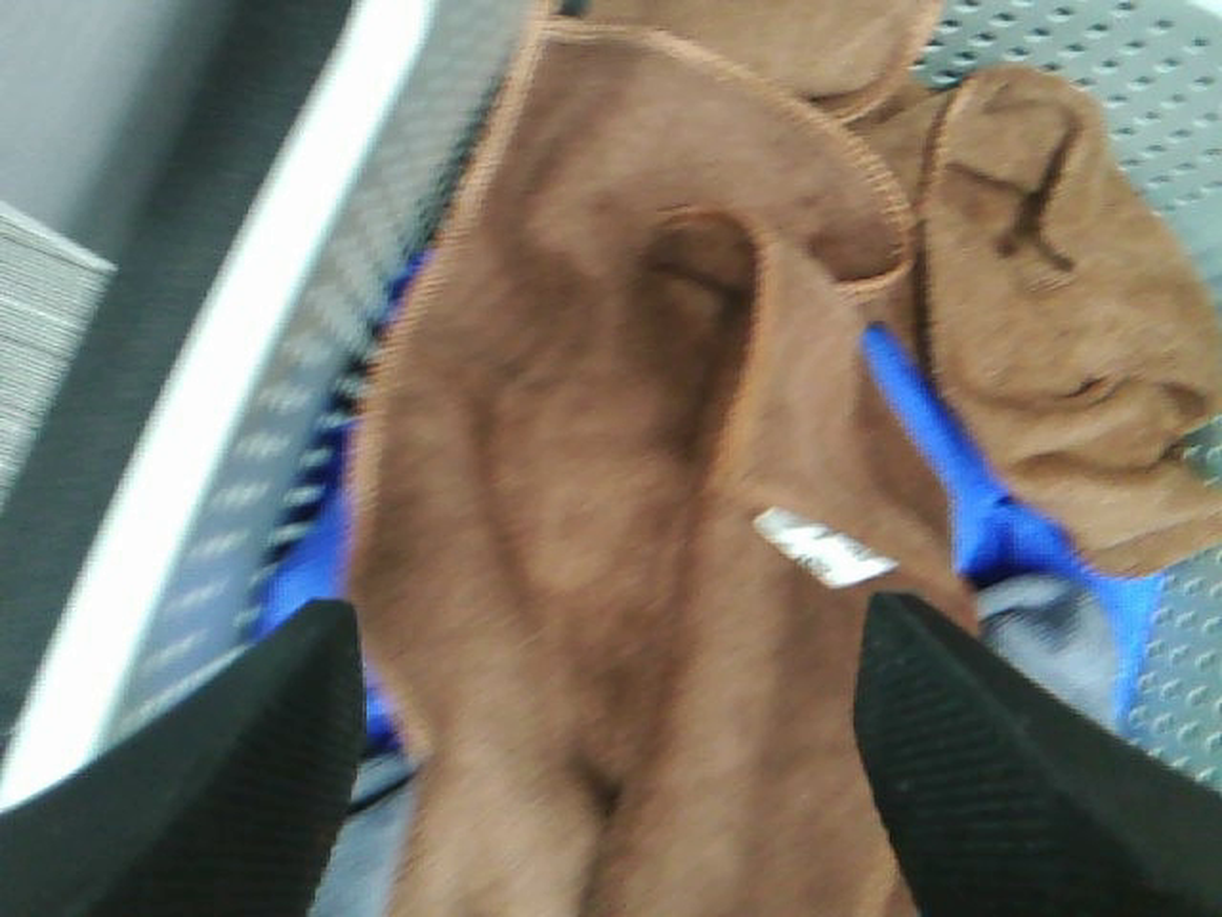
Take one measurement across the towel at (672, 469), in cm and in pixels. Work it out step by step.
Actual size ≈ 14.4 cm
Edge pixels: (354, 469), (927, 469)
Apparent size = 927 - 354 = 573 px
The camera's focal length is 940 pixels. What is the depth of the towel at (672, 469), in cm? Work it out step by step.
Depth = focal length * actual size / apparent size = 940 * 14.4 / 573 = 23.6 cm
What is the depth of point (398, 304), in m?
0.240
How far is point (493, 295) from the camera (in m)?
0.239
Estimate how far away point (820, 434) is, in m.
0.192
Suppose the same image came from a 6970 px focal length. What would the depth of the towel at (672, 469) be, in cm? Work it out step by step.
Depth = focal length * actual size / apparent size = 6970 * 14.4 / 573 = 175.2 cm
